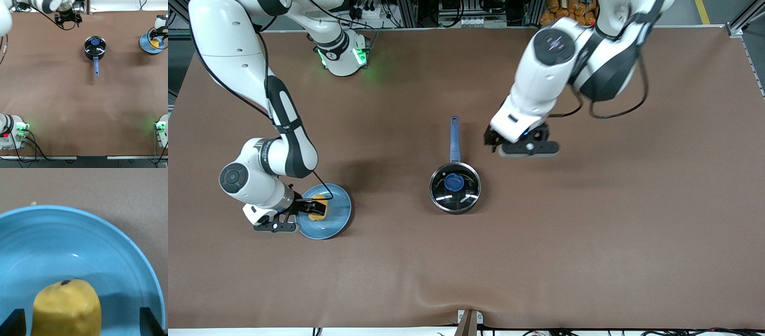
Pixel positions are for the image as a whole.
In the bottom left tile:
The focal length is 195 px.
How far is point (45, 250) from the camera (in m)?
0.178
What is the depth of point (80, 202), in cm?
17.9
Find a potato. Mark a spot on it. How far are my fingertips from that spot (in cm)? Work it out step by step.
Where the fingertips would meet: pixel (82, 313), depth ≈ 16.4 cm
Potato: pixel (67, 314), depth ≈ 13.6 cm
Forward = object depth - fingertip depth = 13.6 - 16.4 = -2.8 cm
Right of the fingertips ≈ -0.9 cm
Down from the fingertips ≈ -0.9 cm
Total distance = √(forward² + right² + down²) = √((-2.8)² + (-0.9)² + (-0.9)²) = 3.1 cm
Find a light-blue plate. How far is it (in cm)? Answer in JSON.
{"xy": [60, 241], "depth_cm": 17.6}
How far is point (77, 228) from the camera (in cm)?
17.0
